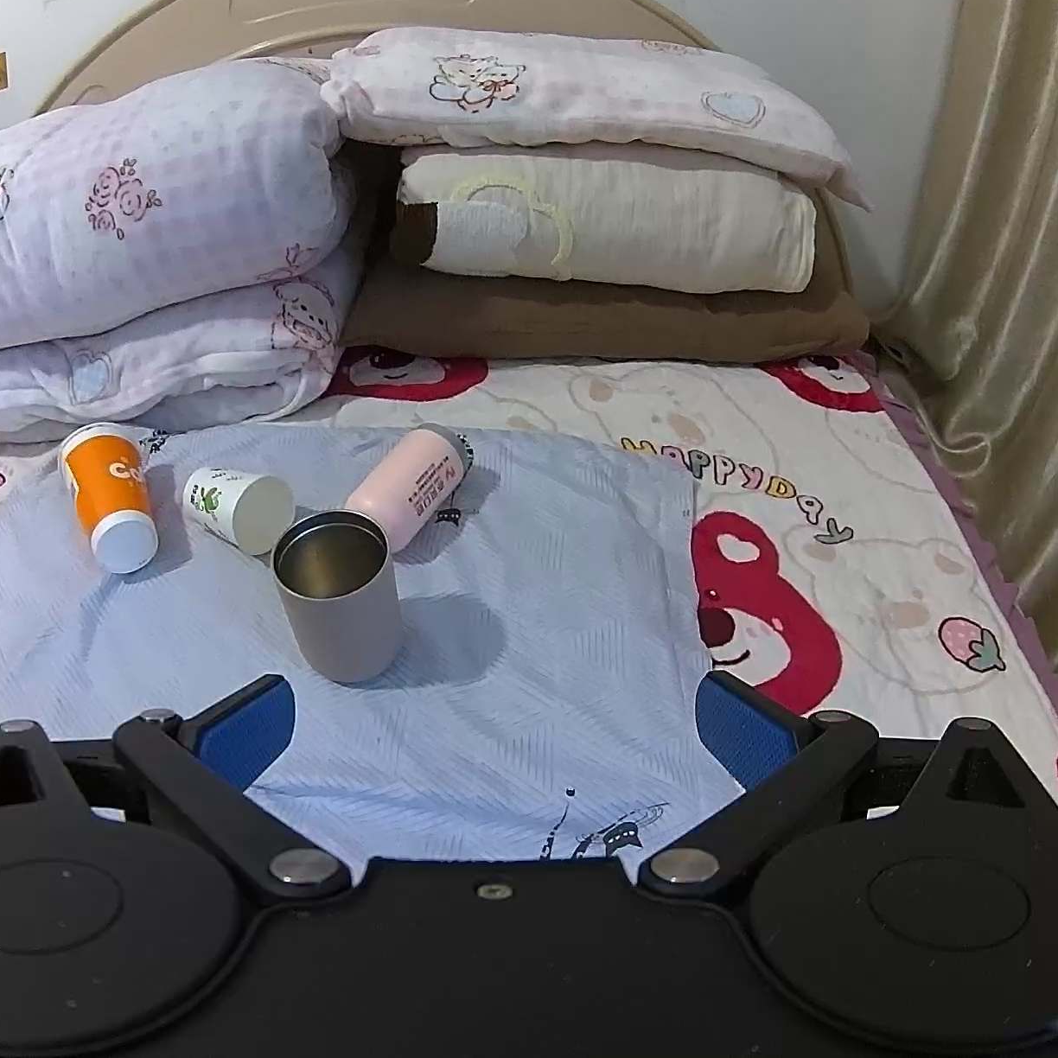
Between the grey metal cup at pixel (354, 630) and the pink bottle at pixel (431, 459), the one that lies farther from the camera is the pink bottle.
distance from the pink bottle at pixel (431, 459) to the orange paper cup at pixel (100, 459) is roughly 30.2 cm
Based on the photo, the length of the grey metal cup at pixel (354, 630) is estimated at 11.8 cm.
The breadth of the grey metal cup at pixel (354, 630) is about 7.0 cm.
